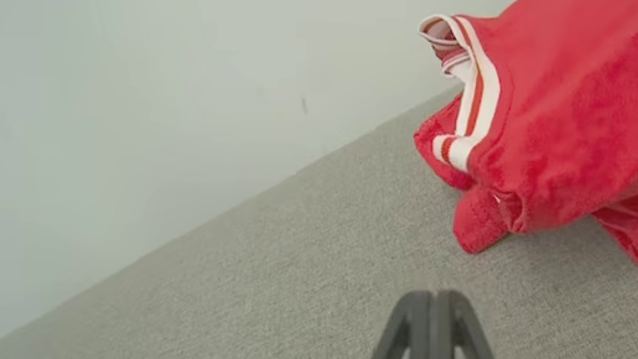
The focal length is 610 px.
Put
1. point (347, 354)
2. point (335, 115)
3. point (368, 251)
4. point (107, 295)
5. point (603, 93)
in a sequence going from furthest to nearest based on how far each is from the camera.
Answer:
point (335, 115)
point (107, 295)
point (368, 251)
point (347, 354)
point (603, 93)

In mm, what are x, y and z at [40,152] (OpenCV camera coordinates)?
(-267, -23, 666)

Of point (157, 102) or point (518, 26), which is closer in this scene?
point (518, 26)

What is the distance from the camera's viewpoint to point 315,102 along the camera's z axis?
0.628 meters

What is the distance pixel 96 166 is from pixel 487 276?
510 millimetres

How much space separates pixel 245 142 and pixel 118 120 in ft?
0.390

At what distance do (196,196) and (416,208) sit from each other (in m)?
0.401

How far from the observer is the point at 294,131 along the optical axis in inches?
25.39

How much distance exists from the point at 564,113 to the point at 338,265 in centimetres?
15.7

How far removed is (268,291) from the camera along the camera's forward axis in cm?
34.0

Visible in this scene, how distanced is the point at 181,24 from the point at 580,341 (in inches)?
19.31

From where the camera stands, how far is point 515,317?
227 mm

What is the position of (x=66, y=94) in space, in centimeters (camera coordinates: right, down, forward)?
(-23.1, -7.6, 63.6)

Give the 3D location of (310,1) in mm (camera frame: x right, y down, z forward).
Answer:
(-6, -159, 583)

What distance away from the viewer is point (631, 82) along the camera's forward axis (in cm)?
20.0

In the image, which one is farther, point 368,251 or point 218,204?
point 218,204

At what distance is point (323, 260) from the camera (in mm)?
333

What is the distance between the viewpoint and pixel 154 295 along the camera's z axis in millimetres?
425

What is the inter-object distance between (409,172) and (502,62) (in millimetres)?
113

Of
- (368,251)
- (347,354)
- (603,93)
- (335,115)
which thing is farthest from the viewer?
(335,115)

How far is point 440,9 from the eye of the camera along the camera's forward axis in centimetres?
57.9

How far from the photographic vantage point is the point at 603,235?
0.233m
